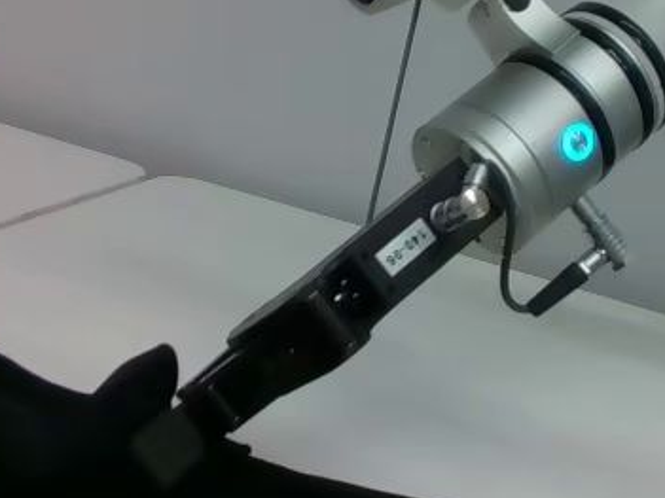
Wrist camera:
How far off is point 544,370 from whoever took this picture? Roughly is fine. Answer: 65 cm.
How far is point 175,302 from where the picture was taken? Roughly is fine. Answer: 64 cm.
Point 431,258: more than 20 cm from the lens or not? (yes/no) Answer: Yes.
How far back from the lens is point 144,453? Roughly is fine. Answer: 40 cm.
camera to point 504,413 distance pls
Roughly is fine. Answer: 58 cm.
What's farther from the viewpoint: point 607,411 or point 438,16? Answer: Point 438,16.
What distance is there between point 607,411 and point 438,16? Roughly is fine. Answer: 34 cm.
